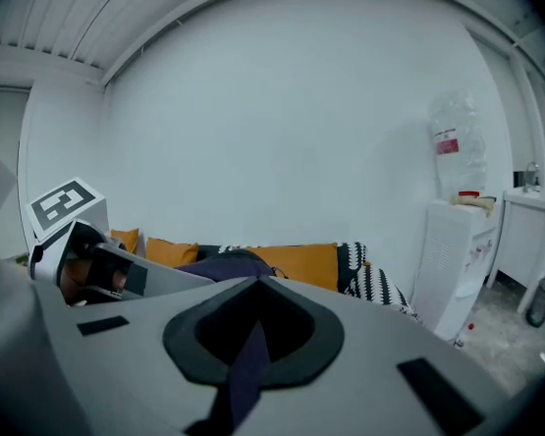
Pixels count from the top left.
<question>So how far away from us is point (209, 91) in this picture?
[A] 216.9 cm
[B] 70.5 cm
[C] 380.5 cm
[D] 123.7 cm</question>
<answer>[B]</answer>
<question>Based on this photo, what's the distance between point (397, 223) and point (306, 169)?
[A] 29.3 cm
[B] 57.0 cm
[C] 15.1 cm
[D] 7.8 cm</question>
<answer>[B]</answer>
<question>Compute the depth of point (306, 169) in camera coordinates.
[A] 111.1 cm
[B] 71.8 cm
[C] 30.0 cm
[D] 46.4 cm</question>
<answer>[B]</answer>
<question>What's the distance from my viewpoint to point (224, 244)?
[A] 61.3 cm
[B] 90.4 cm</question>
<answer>[B]</answer>
